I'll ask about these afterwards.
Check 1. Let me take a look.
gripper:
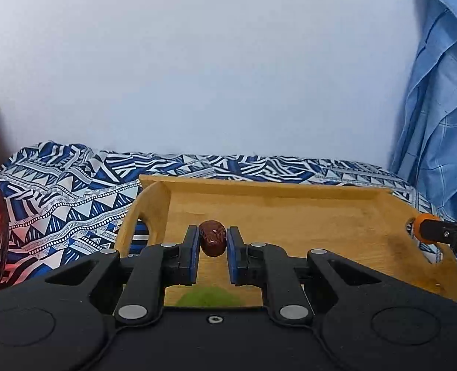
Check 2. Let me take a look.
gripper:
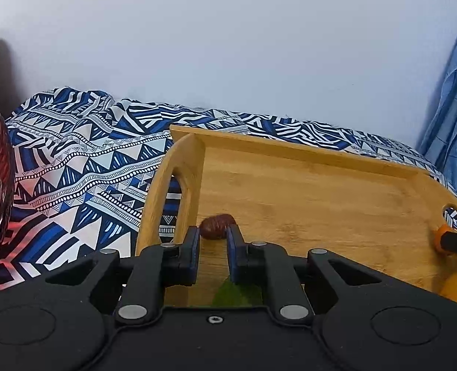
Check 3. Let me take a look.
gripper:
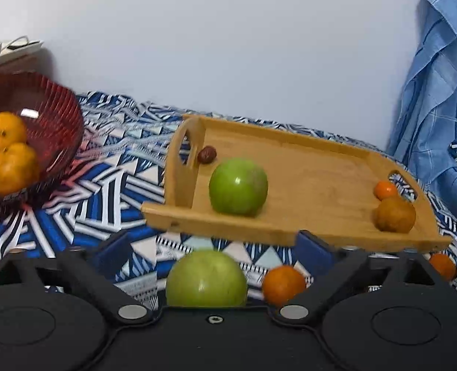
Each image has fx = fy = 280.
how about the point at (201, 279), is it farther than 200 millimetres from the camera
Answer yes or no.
no
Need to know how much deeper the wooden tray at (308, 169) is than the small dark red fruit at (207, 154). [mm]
Along the optical axis, the wooden tray at (308, 169) lies beyond the small dark red fruit at (207, 154) by 52 millimetres.
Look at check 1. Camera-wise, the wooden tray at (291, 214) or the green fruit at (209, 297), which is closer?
Of the green fruit at (209, 297) and the wooden tray at (291, 214), the one nearer the lens is the green fruit.
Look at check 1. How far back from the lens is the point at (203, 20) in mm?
Measured from the camera, the point at (203, 20) is 405 millimetres away.
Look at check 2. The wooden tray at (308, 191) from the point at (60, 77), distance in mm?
The distance separating the wooden tray at (308, 191) and the point at (60, 77) is roughly 454 millimetres.
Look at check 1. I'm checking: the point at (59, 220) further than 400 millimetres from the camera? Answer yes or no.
no
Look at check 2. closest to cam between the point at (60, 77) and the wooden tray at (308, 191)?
Looking at the point at (60, 77) and the wooden tray at (308, 191), the camera sits closer to the wooden tray at (308, 191).
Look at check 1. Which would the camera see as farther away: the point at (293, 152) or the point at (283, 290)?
From the camera's viewpoint, the farther of the point at (293, 152) and the point at (283, 290) is the point at (293, 152).
